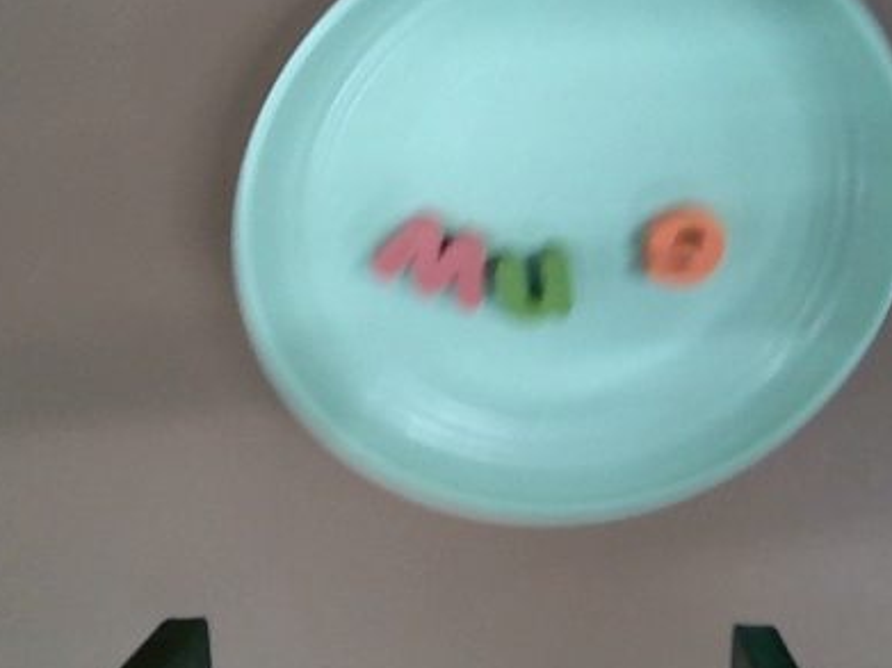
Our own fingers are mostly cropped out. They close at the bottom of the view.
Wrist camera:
<question>please estimate depth for the green plate located at x=578, y=46
Answer in centimetres. Format: JSON</question>
<answer>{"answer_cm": 25}</answer>
<question>hmm, the green plate located at x=578, y=46... left of my hand or right? Format: JSON</question>
<answer>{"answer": "right"}</answer>
<question>Is it an upward or downward move in the gripper's image to point at the green plate located at x=578, y=46? Format: JSON</question>
<answer>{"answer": "up"}</answer>
